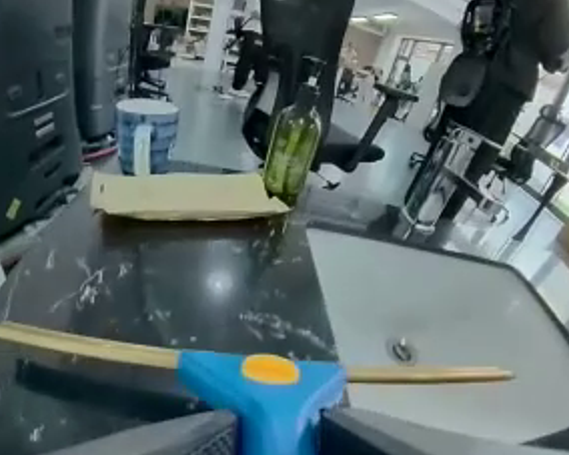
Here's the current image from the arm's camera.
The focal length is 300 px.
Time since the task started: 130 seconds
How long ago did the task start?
130 seconds ago.
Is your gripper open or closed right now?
Closed on the blue tool.
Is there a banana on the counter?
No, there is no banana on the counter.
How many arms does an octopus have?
An octopus has eight arms.
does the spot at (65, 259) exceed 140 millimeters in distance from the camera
Yes.
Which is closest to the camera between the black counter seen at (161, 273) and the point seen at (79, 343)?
The point seen at (79, 343) is nearer the lens.
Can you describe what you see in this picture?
A blue tool with an orange oval and a long, thin tan piece is in front of a dark counter with a white sink, a blue mug, a flat tan object and a green bottle, with office chairs in the room behind.
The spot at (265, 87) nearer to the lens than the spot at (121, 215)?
No.
